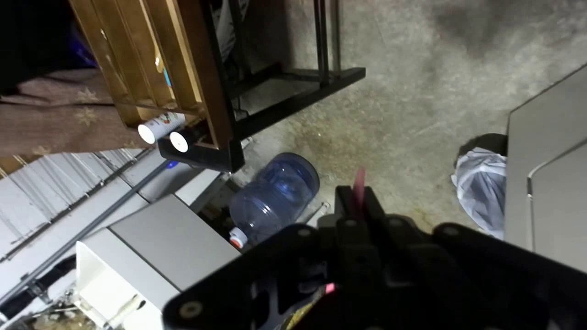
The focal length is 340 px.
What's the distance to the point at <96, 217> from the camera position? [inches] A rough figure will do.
57
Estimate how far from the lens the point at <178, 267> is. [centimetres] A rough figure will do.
103
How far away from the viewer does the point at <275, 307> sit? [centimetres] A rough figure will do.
11
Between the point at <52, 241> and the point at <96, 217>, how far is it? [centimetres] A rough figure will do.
18
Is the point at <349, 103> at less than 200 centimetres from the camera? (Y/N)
Y
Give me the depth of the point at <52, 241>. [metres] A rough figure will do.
1.33
